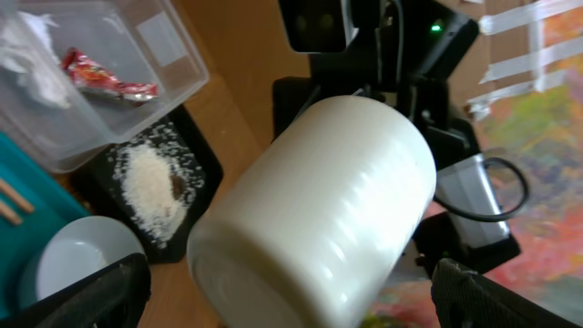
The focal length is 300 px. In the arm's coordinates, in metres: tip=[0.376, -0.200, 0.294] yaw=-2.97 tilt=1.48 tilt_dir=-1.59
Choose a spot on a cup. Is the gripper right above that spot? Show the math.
Cup: pixel (313, 200)
Spot straight below the gripper: left of the picture
Gap right in the picture ≈ -0.009 m, ignoring height (the point only appears right of the landing spot because of the viewpoint)
Gap up in the picture ≈ 0.016 m
Picture right, in the arm's axes = (cos(yaw), sin(yaw)) = (cos(-2.97), sin(-2.97)) = (-0.985, -0.171)
Picture up, in the arm's axes = (-sin(yaw), cos(yaw)) = (0.171, -0.985)
Move = gap right × picture right + gap up × picture up = -0.009 × (-0.985, -0.171) + 0.016 × (0.171, -0.985) = (0.012, -0.014) m
Goal = tip + move = (0.376, -0.200) + (0.012, -0.014) = (0.388, -0.214) m
Length of the move = √(0.012² + (-0.014)²) = 0.018 m
Lined up (within 0.02 m)? 0.018 < 0.02, so yes
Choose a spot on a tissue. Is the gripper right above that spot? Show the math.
Tissue: pixel (26, 46)
Spot straight below the gripper: left of the picture
Gap right in the picture ≈ -0.111 m, ignoring height (the point only appears right of the landing spot because of the viewpoint)
Gap up in the picture ≈ 0.256 m
Picture right, in the arm's axes = (cos(yaw), sin(yaw)) = (cos(-2.97), sin(-2.97)) = (-0.985, -0.171)
Picture up, in the arm's axes = (-sin(yaw), cos(yaw)) = (0.171, -0.985)
Move = gap right × picture right + gap up × picture up = -0.111 × (-0.985, -0.171) + 0.256 × (0.171, -0.985) = (0.153, -0.233) m
Goal = tip + move = (0.376, -0.200) + (0.153, -0.233) = (0.529, -0.433) m
Length of the move = √(0.153² + (-0.233)²) = 0.279 m
Lined up (within 0.02 m)? 0.279 ≥ 0.02, so no
